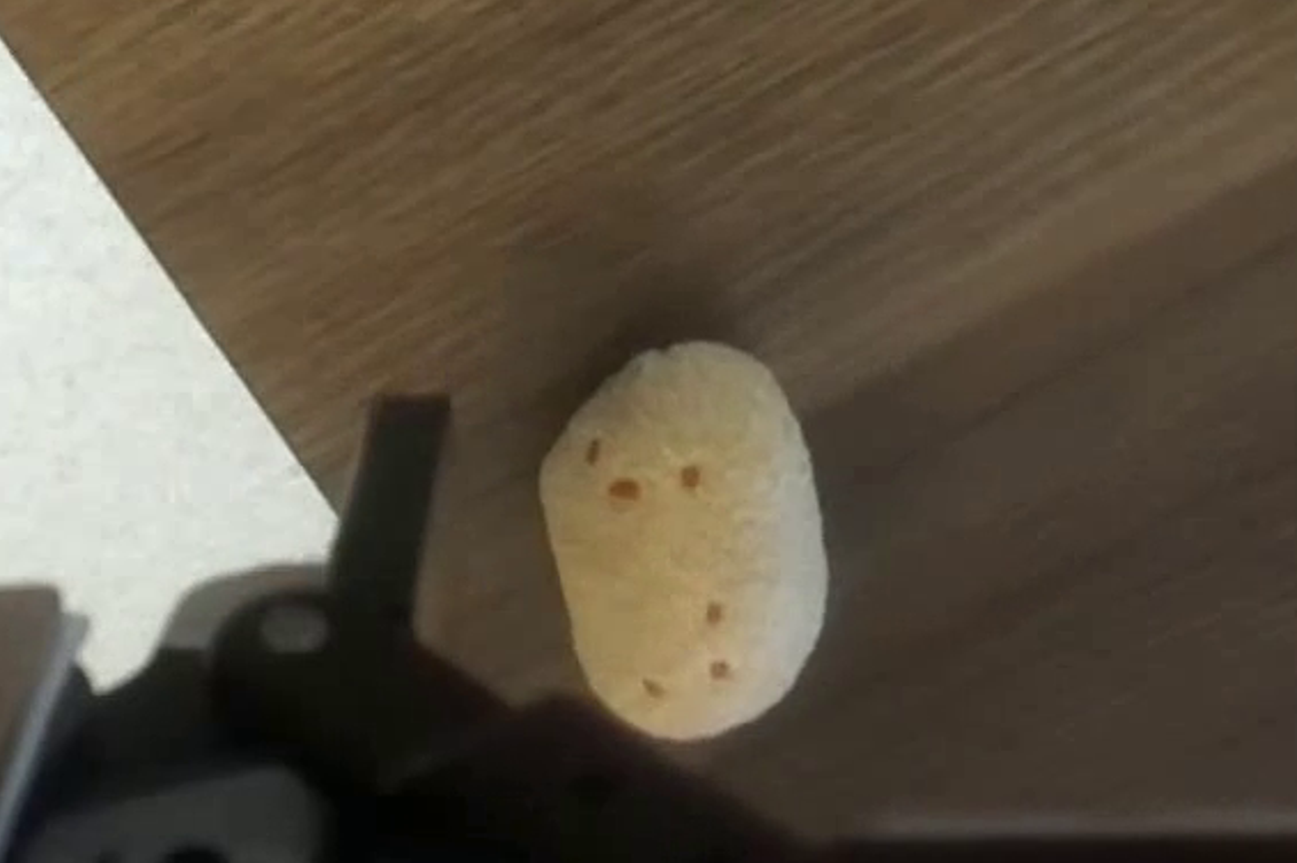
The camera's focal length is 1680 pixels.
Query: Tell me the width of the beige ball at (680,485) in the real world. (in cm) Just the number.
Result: 3.7
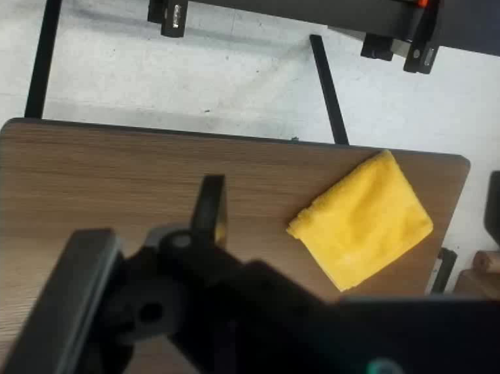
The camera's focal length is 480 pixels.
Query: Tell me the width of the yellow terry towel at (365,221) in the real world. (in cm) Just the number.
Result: 17.2
